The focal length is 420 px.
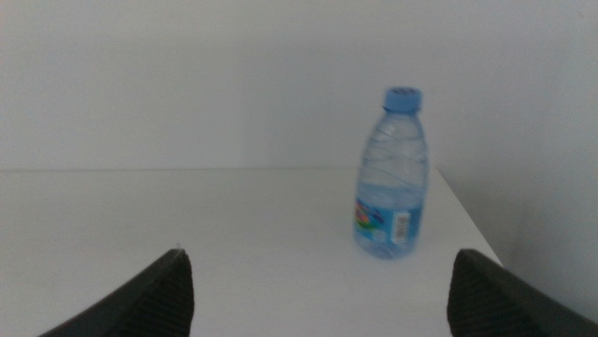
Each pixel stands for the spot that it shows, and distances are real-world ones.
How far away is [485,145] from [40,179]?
59.1 centimetres

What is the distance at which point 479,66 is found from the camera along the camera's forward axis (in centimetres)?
53.4

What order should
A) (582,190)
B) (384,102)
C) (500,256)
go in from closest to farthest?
1. (384,102)
2. (582,190)
3. (500,256)

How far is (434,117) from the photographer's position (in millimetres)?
566

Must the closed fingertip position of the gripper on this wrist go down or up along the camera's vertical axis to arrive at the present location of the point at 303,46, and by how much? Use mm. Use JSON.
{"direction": "up", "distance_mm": 180}

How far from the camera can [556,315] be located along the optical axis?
0.08 meters

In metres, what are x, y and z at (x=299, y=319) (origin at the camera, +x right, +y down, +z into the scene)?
(0.000, 0.125, 0.350)

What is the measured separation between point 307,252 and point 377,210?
91mm

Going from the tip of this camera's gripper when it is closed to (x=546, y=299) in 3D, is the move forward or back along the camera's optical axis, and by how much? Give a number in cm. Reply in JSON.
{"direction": "back", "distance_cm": 2.9}

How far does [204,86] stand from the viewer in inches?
21.47

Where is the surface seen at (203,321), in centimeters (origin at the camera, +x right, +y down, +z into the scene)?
(-7.8, 12.5, 34.6)

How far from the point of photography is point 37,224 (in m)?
0.46

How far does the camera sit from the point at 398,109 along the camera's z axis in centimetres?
34.1

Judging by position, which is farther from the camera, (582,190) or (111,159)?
(111,159)

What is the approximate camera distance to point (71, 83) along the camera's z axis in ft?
1.78

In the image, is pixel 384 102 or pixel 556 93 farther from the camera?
pixel 556 93

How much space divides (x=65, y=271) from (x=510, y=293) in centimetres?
40.8

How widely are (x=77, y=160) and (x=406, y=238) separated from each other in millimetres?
464

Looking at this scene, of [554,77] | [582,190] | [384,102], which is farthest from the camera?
[554,77]

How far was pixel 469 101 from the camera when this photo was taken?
0.56m

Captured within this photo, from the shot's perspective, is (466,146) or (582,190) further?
(466,146)

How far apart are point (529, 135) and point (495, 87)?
8.9cm

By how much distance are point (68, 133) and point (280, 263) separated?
36.6 cm

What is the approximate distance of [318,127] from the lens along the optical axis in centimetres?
57.3

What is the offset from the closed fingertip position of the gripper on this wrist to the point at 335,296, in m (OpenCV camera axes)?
(0.026, 0.082, 0.256)

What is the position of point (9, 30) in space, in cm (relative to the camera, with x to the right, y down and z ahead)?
(-34.9, -16.5, 51.0)

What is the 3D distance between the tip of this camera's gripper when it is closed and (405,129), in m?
0.26
